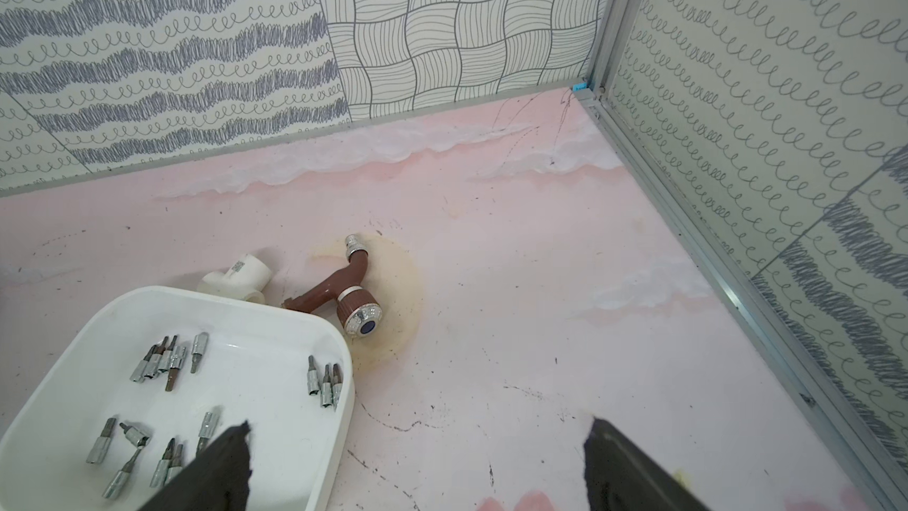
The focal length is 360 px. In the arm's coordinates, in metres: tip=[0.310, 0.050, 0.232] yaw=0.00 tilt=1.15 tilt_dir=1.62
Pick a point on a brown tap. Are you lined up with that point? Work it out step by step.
Brown tap: at (344, 291)
Going straight down, the gripper lands at: (443, 510)
Error right in the picture ≈ -0.087 m
Error up in the picture ≈ 0.159 m
Picture right, in the arm's axes = (cos(yaw), sin(yaw)) = (cos(0.00), sin(0.00)) = (1.000, 0.000)
Picture up, in the arm's axes = (-sin(yaw), cos(yaw)) = (0.000, 1.000)
Move = error right * picture right + error up * picture up = -0.087 * (1.000, 0.000) + 0.159 * (0.000, 1.000) = (-0.087, 0.159) m
Goal = tip + move = (0.310, 0.050) + (-0.087, 0.159) = (0.223, 0.209) m
Length of the move = sqrt((-0.087)^2 + 0.159^2) = 0.181 m
Lined up (within 0.02 m)? 0.181 >= 0.02, so no
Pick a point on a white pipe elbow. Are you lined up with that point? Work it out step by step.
White pipe elbow: at (240, 278)
Going straight down, the gripper lands at: (443, 510)
Error right in the picture ≈ -0.193 m
Error up in the picture ≈ 0.173 m
Picture right, in the arm's axes = (cos(yaw), sin(yaw)) = (cos(0.00), sin(0.00)) = (1.000, 0.000)
Picture up, in the arm's axes = (-sin(yaw), cos(yaw)) = (0.000, 1.000)
Move = error right * picture right + error up * picture up = -0.193 * (1.000, 0.000) + 0.173 * (0.000, 1.000) = (-0.193, 0.173) m
Goal = tip + move = (0.310, 0.050) + (-0.193, 0.173) = (0.117, 0.223) m
Length of the move = sqrt((-0.193)^2 + 0.173^2) = 0.259 m
Lined up (within 0.02 m)? 0.259 >= 0.02, so no
